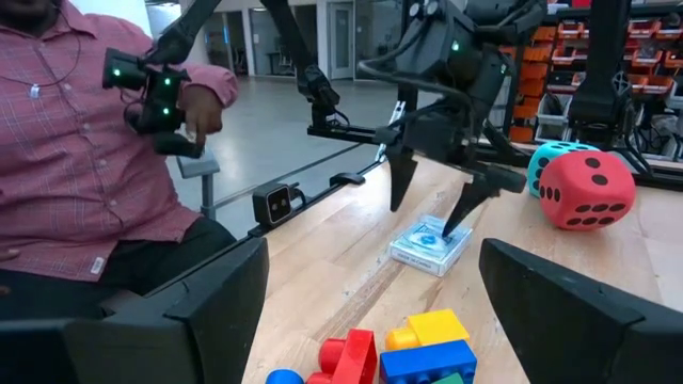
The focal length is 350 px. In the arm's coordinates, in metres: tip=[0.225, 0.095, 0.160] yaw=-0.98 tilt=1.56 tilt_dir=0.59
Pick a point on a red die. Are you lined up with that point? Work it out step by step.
Red die: at (587, 190)
Where the gripper would land, going straight down: below the picture
Error right in the picture ≈ 0.271 m
Error up in the picture ≈ 0.275 m
Picture right, in the arm's axes = (cos(yaw), sin(yaw)) = (cos(-0.98), sin(-0.98)) = (0.557, -0.830)
Picture up, in the arm's axes = (-sin(yaw), cos(yaw)) = (0.830, 0.557)
Move = error right × picture right + error up × picture up = 0.271 × (0.557, -0.830) + 0.275 × (0.830, 0.557) = (0.379, -0.072) m
New position = tip + move = (0.225, 0.095) + (0.379, -0.072) = (0.604, 0.023) m
Distance to move = √(0.379² + (-0.072)²) = 0.386 m
Lined up (within 0.02 m)? 0.386 ≥ 0.02, so no
